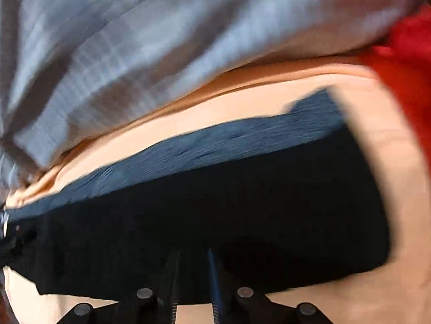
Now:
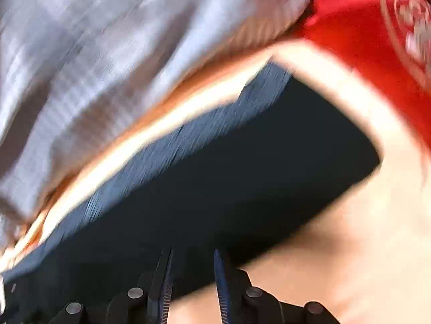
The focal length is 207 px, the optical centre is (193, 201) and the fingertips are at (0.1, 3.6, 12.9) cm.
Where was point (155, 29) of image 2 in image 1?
[195, 15]
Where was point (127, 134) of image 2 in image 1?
[149, 118]
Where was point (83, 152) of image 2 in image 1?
[101, 125]
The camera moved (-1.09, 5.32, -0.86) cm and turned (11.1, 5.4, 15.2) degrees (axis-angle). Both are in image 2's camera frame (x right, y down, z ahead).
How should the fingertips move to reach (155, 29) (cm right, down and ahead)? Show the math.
Same point in image 1: (195, 15)
Lens distortion: too large to triangulate
Depth by eye ≈ 16.1 cm
Right of the camera ≈ -4.0 cm
Down from the camera ≈ -18.2 cm
Offset = (right, down, depth) − fingertips = (-4.0, -18.2, 16.1) − (0.1, 3.6, 12.9) = (-4.1, -21.8, 3.2) cm
Between the fingers? no
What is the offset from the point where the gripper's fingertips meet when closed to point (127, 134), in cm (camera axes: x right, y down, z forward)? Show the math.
Same point in image 1: (149, 118)
Lens distortion: small
With the camera's turn undone = (149, 118) rotated by (-11.1, -5.4, -15.2) degrees = (116, 176)
Disparity in y = 176 − 134 = 42 px
Pixels from centre = 176 − 201 = -25 px
Depth = (focal length × move down − pixels from centre × move ahead) / disparity = (207 × 5.32 − (-25) × (-0.86)) / 42 = (1101.24 − 21.5) / 42 = 1079.74 / 42 = 25.7 cm
Right of the camera ≈ -8.9 cm
Down from the camera ≈ -8.9 cm
Offset = (right, down, depth) − fingertips = (-8.9, -8.9, 25.7) − (0.1, 3.6, 12.9) = (-9.0, -12.5, 12.8) cm
Between the fingers? no
